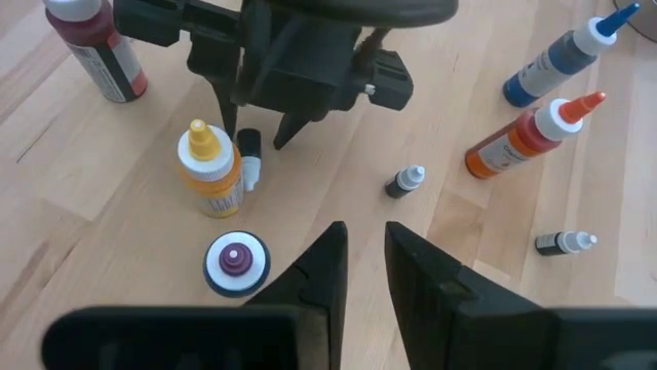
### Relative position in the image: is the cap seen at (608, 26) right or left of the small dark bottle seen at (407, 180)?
Right

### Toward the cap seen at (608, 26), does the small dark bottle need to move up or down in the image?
Up

